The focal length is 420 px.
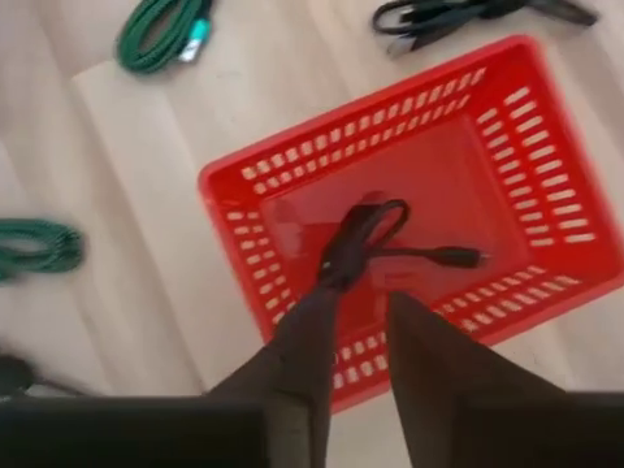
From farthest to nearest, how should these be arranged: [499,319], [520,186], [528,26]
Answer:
1. [528,26]
2. [520,186]
3. [499,319]

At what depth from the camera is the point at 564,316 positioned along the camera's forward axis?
0.739 feet

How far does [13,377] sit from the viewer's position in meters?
0.223

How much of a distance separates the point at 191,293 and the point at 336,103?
0.426ft

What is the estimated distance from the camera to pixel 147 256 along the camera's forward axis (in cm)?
23.2

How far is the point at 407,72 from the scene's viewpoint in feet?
0.755

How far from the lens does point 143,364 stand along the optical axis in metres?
0.230

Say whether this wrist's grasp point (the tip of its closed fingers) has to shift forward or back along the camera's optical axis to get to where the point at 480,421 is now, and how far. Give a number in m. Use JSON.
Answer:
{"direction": "back", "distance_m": 0.051}

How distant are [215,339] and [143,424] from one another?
203 millimetres

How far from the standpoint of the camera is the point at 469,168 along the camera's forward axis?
224 millimetres

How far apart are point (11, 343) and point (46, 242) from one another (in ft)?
0.198

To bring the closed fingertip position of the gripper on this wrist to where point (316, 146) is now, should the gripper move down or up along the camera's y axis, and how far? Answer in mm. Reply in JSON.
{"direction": "up", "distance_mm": 58}

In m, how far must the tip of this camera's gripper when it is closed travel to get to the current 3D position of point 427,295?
0.125

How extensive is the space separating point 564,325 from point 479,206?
8.1 cm

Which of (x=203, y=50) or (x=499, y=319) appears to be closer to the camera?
(x=499, y=319)

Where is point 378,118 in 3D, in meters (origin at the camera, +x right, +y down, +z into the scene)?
(0.030, -0.052, 0.188)

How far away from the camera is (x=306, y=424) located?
57 mm

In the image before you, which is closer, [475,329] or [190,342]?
[475,329]

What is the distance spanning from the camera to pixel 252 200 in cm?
21.6

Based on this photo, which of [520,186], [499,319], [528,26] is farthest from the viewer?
[528,26]

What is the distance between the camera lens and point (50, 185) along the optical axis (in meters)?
0.234

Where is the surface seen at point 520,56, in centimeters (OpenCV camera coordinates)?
(8.8, -7.5, 17.4)

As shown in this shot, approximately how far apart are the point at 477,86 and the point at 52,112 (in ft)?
0.735

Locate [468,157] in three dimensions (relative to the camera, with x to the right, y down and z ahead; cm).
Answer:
(8.5, -4.1, 22.4)

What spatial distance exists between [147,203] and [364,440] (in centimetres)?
17.4

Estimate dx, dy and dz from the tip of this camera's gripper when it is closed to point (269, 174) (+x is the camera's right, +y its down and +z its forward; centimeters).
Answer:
(-3.3, -4.7, 9.1)

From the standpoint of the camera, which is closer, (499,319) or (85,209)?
(499,319)
